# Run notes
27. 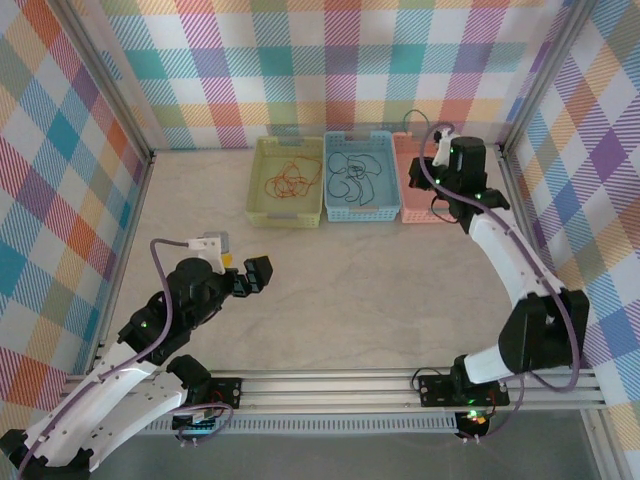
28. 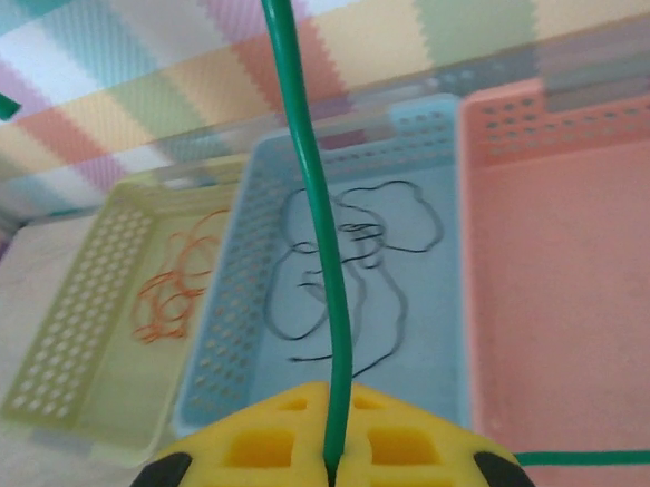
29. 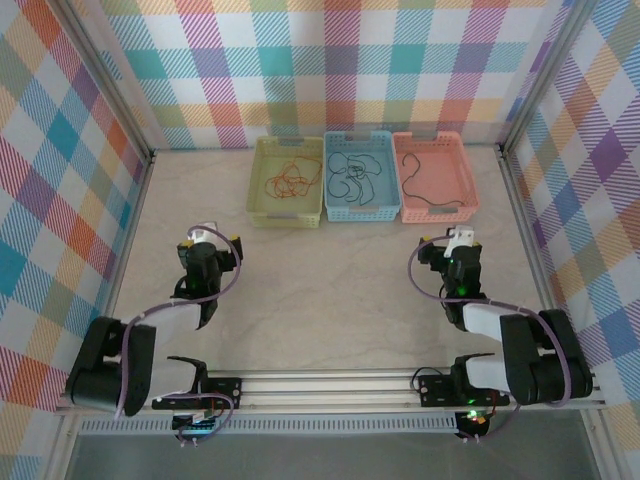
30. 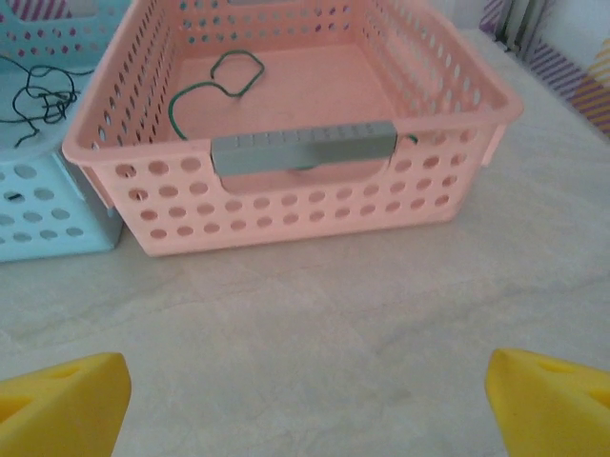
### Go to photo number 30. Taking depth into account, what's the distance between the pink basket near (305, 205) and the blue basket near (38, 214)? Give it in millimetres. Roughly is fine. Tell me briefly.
Around 143 millimetres, point to point.

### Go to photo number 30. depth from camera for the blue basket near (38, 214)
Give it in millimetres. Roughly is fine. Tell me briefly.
Estimated at 198 millimetres.

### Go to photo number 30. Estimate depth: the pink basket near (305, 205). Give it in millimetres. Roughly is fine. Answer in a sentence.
It's 200 millimetres away.

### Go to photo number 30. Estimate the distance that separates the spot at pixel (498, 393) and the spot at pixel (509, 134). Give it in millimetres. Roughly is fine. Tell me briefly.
Close to 264 millimetres.

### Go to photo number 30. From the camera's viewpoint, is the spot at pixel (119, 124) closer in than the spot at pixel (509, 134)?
yes

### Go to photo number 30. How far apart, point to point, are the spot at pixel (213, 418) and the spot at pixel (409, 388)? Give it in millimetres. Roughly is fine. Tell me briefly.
Roughly 89 millimetres in a straight line.

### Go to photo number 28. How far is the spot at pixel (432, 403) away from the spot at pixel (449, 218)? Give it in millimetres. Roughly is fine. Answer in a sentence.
My estimate is 165 millimetres.

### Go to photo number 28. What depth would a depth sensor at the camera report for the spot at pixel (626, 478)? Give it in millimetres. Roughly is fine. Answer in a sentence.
The depth is 263 millimetres.

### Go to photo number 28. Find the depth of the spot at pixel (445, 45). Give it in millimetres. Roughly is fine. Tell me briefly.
Estimated at 383 millimetres.

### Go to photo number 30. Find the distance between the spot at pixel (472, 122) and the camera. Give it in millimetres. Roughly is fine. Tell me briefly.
Roughly 165 millimetres from the viewpoint.

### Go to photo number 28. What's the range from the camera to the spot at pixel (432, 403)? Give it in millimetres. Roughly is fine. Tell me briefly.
Looks like 330 millimetres.

